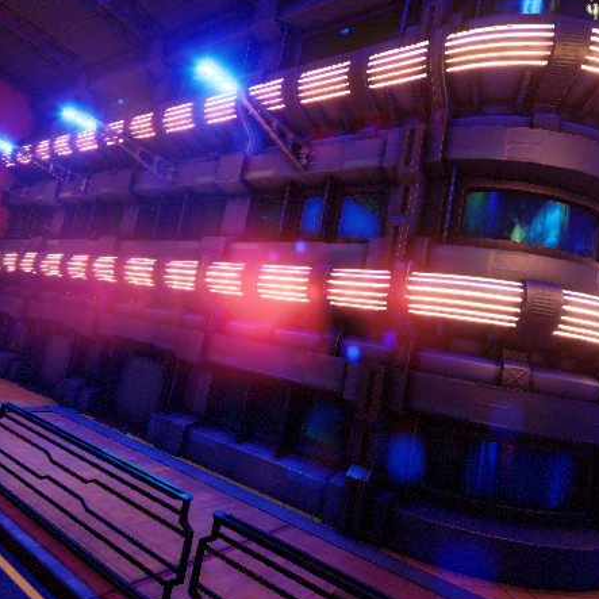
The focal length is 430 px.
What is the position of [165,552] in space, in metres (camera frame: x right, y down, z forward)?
(-1.80, 3.43, 6.06)

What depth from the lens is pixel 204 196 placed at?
42.4 feet

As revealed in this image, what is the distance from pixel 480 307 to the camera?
6831 millimetres

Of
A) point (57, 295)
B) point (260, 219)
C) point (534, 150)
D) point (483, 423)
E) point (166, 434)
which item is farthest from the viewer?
point (57, 295)

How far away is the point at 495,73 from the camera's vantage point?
7.77 meters

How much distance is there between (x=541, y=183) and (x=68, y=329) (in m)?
15.1

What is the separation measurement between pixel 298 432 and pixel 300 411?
0.43 m

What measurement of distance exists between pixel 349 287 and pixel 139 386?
787 centimetres

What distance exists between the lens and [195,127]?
41.3 ft

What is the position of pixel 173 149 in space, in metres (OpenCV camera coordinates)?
(-3.93, -4.76, 13.83)

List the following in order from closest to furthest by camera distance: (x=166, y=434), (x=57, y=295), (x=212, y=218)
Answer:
(x=166, y=434) → (x=212, y=218) → (x=57, y=295)

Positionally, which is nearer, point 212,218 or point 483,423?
point 483,423

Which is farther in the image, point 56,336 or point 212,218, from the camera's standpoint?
point 56,336

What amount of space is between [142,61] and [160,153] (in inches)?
160

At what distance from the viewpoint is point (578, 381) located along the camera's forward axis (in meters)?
7.31

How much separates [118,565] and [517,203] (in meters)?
8.70

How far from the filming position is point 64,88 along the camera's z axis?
19210mm

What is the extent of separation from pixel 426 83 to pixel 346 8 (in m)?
4.09

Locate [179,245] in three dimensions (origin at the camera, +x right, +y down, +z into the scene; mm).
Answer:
(-3333, -1530, 12293)

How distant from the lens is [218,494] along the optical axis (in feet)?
28.0

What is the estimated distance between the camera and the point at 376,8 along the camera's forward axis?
10.5 m

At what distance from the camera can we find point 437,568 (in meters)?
6.87

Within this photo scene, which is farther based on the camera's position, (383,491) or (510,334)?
(383,491)
